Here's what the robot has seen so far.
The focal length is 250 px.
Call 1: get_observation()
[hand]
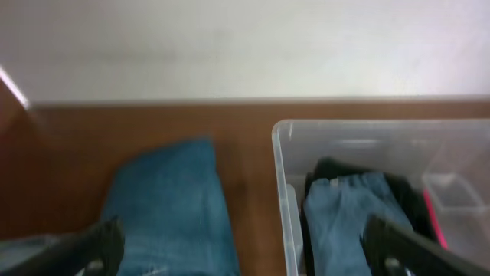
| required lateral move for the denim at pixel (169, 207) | left |
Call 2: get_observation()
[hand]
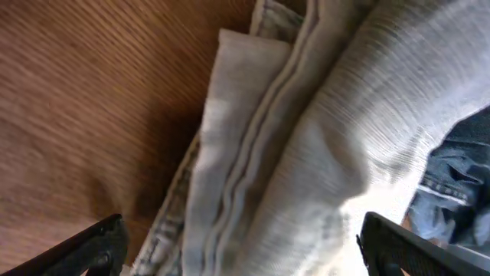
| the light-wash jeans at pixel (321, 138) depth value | 0.08 meters |
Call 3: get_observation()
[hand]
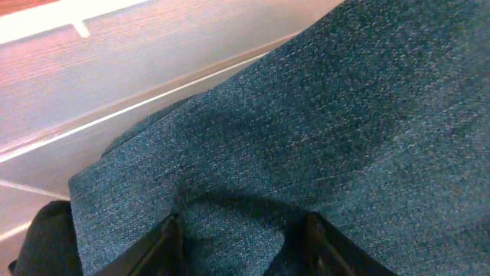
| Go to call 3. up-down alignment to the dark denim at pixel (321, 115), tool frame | 0.04 meters up |
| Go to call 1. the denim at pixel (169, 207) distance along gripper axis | 0.21 meters |
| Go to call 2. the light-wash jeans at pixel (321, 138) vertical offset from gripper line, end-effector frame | 0.04 meters up |
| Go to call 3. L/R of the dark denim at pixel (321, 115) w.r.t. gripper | right |
